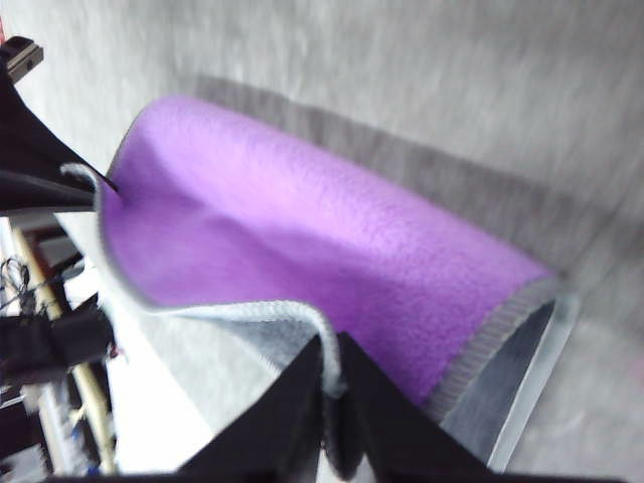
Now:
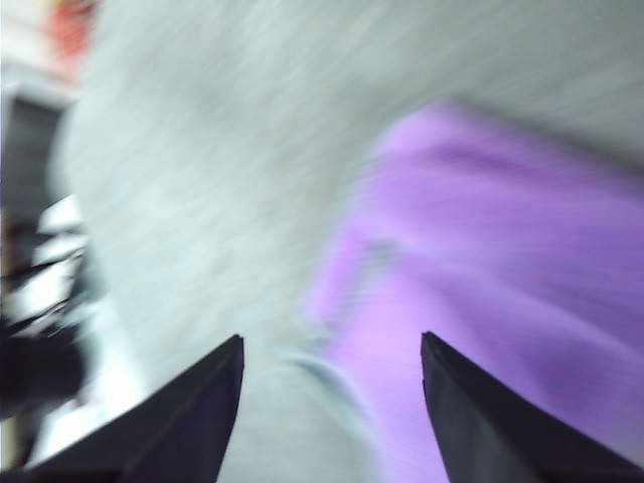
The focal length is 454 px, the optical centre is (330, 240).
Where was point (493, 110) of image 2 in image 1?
[216, 89]
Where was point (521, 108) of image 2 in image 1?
[225, 86]
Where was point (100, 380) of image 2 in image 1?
[116, 333]
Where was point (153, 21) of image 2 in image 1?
[43, 35]
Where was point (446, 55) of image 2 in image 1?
[187, 50]
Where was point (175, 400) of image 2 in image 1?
on the gripper
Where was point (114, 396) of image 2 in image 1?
[126, 342]
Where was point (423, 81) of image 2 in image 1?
[184, 71]
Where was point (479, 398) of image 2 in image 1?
on the gripper
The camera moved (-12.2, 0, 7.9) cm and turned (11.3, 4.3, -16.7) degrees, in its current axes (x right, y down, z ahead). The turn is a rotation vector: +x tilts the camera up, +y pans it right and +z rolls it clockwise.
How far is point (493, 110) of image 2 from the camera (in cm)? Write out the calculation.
Match in image 1: (216, 89)
Lens distortion: small
Without the rotation = (216, 89) rotated by (-11.3, -4.3, 16.7) degrees = (221, 151)
Shift in x = 221 - 493 = -272 px
Pixels from centre = 221 - 330 = -109 px
Depth = (focal length * move right - pixels from centre * move ahead) / shift = (454 * (-12.2) - (-109) * 7.9) / (-272) = (-5538.8 - (-861.1)) / (-272) = -4677.7 / (-272) = 17.2 cm
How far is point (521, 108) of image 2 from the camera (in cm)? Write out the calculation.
Match in image 1: (225, 86)
Lens distortion: small
Without the rotation = (225, 86) rotated by (-11.3, -4.3, 16.7) degrees = (230, 151)
Shift in x = 230 - 521 = -291 px
Pixels from centre = 230 - 330 = -100 px
Depth = (focal length * move right - pixels from centre * move ahead) / shift = (454 * (-12.2) - (-100) * 7.9) / (-291) = (-5538.8 - (-790)) / (-291) = -4748.8 / (-291) = 16.3 cm
